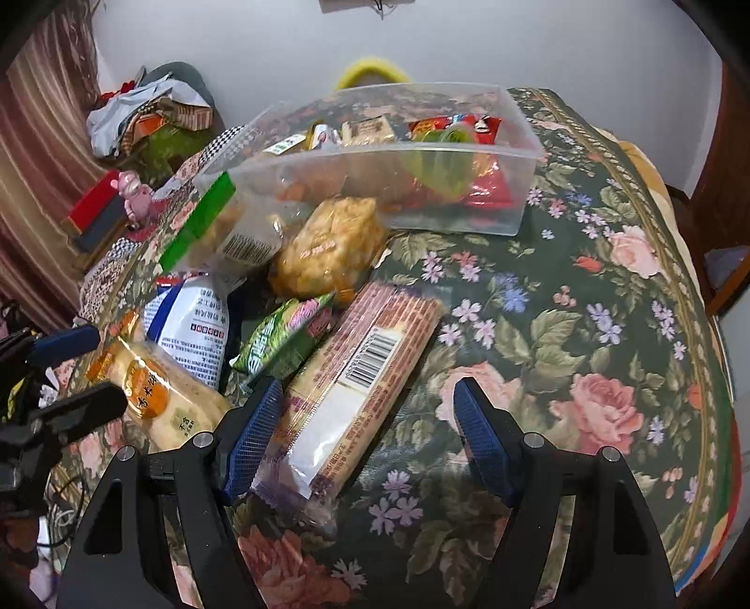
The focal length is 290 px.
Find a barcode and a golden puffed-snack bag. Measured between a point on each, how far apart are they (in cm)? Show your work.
Barcode: pixel (365, 370), depth ≈ 11.9 cm
Golden puffed-snack bag: pixel (328, 248), depth ≈ 15.7 cm
Offset across the image ≈ 6.3 cm
Depth offset = 15.7 − 11.9 = 3.8 cm
Distance = √(offset across the image² + depth offset²) = √(6.3² + 3.8²) = 7.4 cm
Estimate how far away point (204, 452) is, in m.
0.065
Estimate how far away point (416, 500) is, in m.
0.101
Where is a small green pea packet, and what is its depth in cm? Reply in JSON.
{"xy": [286, 337], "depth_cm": 11.9}
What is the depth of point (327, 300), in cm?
12.8
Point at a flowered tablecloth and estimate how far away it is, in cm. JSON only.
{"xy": [586, 300], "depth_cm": 14.0}
